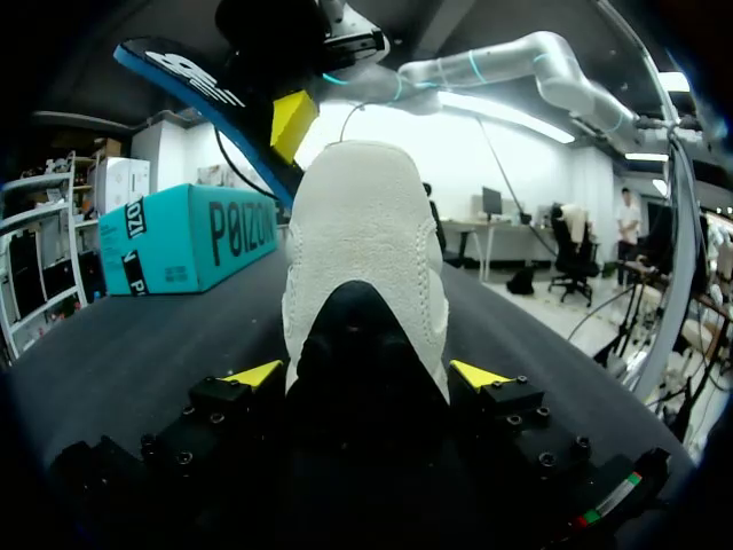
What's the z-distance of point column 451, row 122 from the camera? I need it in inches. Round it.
~111 in
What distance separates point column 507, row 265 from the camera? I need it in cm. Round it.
~346 cm
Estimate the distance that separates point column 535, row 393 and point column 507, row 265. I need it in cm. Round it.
~407 cm
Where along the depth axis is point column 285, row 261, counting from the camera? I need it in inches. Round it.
~19 in
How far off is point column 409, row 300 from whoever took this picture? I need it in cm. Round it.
~8 cm
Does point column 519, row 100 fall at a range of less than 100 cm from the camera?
No
